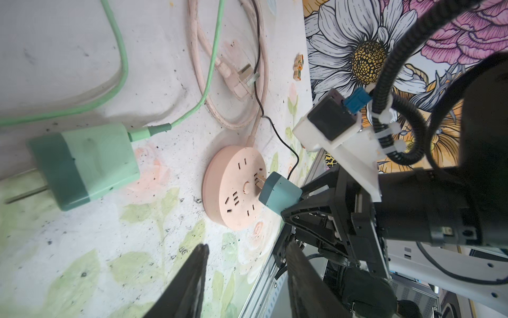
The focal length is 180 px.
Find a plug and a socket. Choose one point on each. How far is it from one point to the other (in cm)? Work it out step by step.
Plug: pixel (277, 191), depth ≈ 22.6 cm
Socket: pixel (233, 187), depth ≈ 21.2 cm
Offset across the image ≈ 5.5 cm
Depth offset = 22.6 − 21.2 = 1.4 cm
Distance = √(offset across the image² + depth offset²) = √(5.5² + 1.4²) = 5.7 cm
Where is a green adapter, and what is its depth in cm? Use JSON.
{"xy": [82, 165], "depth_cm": 10.5}
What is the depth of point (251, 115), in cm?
27.5
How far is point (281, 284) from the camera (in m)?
0.417
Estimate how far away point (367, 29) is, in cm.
42.2
